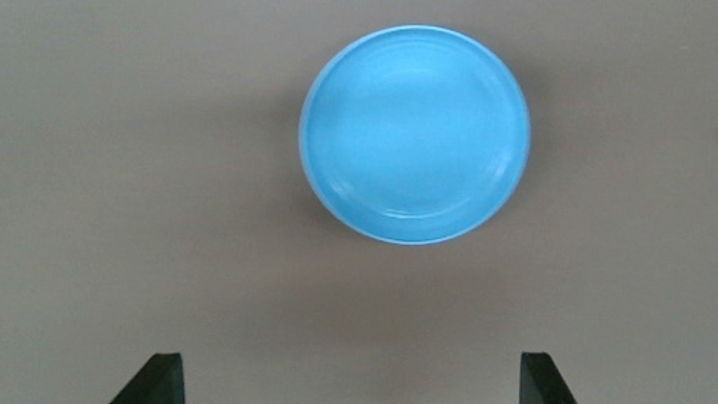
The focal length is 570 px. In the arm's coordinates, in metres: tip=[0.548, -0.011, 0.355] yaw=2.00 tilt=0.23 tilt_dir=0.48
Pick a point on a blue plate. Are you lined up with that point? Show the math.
Blue plate: at (415, 136)
Where the gripper would land: (371, 93)
Gap right in the picture ≈ 0.039 m
Gap up in the picture ≈ -0.041 m
Picture right, in the arm's axes = (cos(yaw), sin(yaw)) = (cos(2.00), sin(2.00)) = (-0.416, 0.909)
Picture up, in the arm's axes = (-sin(yaw), cos(yaw)) = (-0.909, -0.416)
Move = gap right × picture right + gap up × picture up = 0.039 × (-0.416, 0.909) + (-0.041) × (-0.909, -0.416) = (0.021, 0.053) m
Goal = tip + move = (0.548, -0.011) + (0.021, 0.053) = (0.569, 0.042) m
Length of the move = √(0.021² + 0.053²) = 0.057 m
Lined up (within 0.02 m)? 0.057 ≥ 0.02, so no
